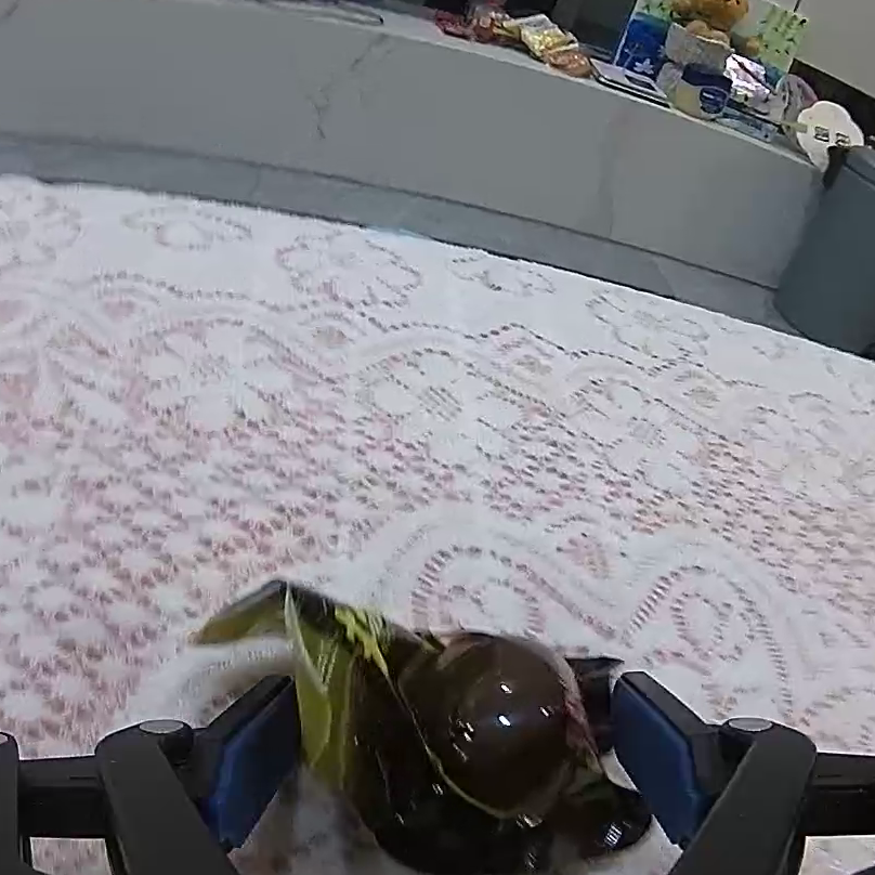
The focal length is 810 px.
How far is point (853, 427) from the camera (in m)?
0.353
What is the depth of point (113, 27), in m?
1.179
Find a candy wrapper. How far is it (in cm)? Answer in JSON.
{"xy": [460, 745], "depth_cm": 12.9}
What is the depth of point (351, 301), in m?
0.308
